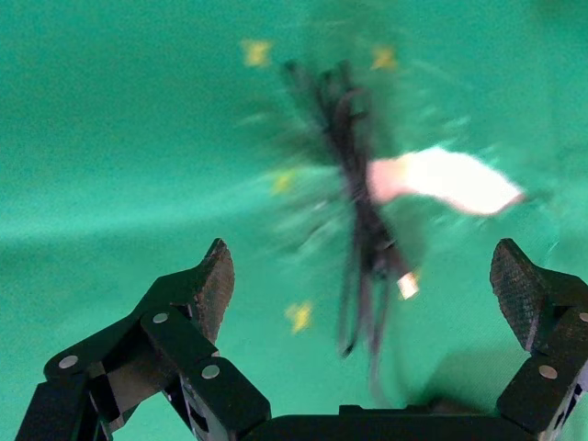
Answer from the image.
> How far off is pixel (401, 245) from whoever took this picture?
approximately 8.5 inches
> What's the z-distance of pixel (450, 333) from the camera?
approximately 8.5 inches
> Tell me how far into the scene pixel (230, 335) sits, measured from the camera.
approximately 8.6 inches
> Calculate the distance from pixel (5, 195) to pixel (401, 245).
approximately 8.0 inches
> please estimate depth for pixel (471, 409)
approximately 8.6 inches
